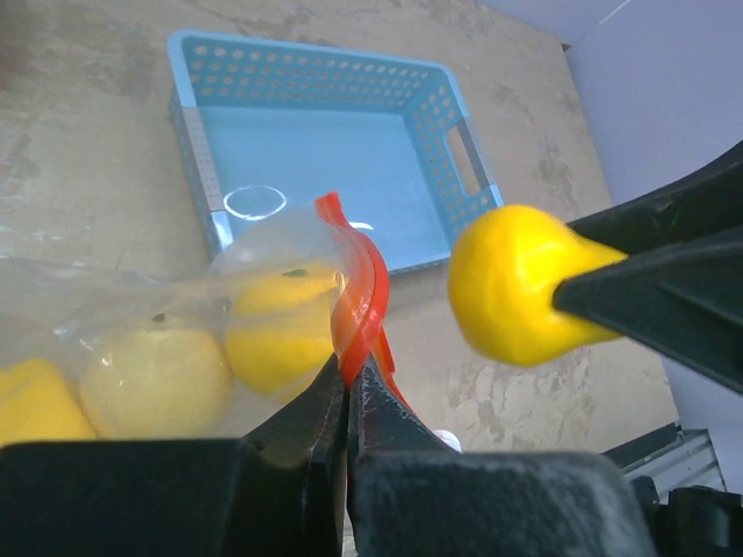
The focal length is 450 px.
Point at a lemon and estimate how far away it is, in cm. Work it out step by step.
Pixel: (517, 252)
Opposite edges: (523, 365), (544, 212)
Span in the image = √((544 - 523)² + (365 - 212)²) = 154 px
True span ≈ 6.4 cm
Distance = focal length × true span / span in the image = 450 × 6.4 / 154 = 18.7 cm
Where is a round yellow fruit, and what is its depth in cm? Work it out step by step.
Pixel: (158, 380)
Opposite edges: (80, 382), (232, 376)
Span in the image = √((232 - 80)² + (382 - 376)²) = 152 px
True span ≈ 9.1 cm
Distance = focal length × true span / span in the image = 450 × 9.1 / 152 = 26.9 cm
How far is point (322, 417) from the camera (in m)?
0.089
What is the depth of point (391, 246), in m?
0.480
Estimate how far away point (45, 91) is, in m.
0.344
